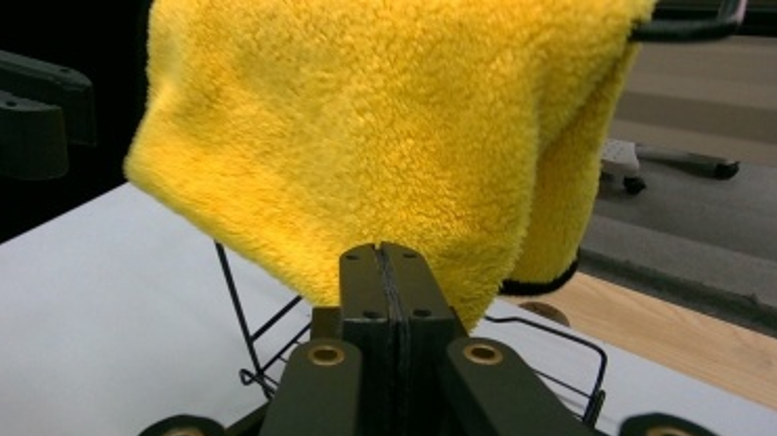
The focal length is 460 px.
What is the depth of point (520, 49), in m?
0.106
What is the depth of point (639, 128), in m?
1.213
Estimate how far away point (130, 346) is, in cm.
39.9
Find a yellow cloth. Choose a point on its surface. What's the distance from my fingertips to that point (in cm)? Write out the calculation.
Where the fingertips would meet: at (374, 277), depth ≈ 11.2 cm
Yellow cloth: at (359, 120), depth ≈ 12.8 cm
Ahead = object depth − fingertip depth = 12.8 − 11.2 = 1.6 cm
Right of the fingertips ≈ -0.3 cm
Down from the fingertips ≈ -4.3 cm
Distance = √(ahead² + right² + down²) = √(1.6² + (-0.3)² + (-4.3)²) = 4.6 cm
